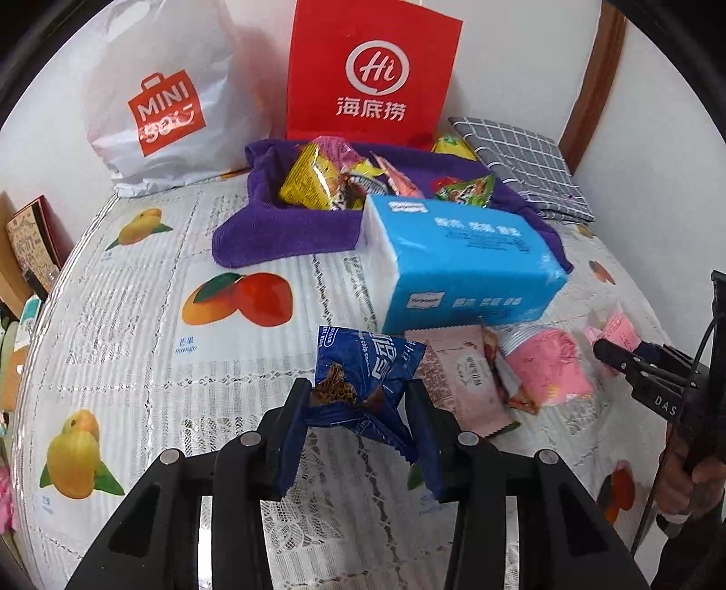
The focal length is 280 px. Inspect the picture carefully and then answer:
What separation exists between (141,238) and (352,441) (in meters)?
0.27

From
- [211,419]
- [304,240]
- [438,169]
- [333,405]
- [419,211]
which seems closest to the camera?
[333,405]

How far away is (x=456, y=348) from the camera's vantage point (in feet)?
0.55

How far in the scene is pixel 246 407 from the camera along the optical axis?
5.49 inches

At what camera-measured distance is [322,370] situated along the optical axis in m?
0.11

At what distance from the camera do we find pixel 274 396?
146 millimetres

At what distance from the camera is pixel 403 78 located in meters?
0.27

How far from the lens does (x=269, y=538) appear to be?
0.10 meters

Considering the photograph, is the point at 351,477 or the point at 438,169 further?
the point at 438,169

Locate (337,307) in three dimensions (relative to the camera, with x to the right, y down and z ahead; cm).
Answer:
(-1.4, -0.5, 19.3)

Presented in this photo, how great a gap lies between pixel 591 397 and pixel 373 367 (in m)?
0.20

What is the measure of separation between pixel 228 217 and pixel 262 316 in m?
0.13

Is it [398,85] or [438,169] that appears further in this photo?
[438,169]

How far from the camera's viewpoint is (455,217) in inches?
7.13

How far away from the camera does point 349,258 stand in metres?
0.23

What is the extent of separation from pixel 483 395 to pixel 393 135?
363 millimetres

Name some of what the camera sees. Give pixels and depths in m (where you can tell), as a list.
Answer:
- white MINISO bag (168, 105)
- purple towel (272, 227): 0.197 m
- pink packet (610, 325)
- dark blue chocolate-cookie packet (363, 386): 0.108 m
- fruit-print cloth (136, 318): 0.159 m
- red paper bag (368, 73)

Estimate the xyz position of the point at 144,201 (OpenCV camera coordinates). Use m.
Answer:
(-0.273, -0.146, 0.257)
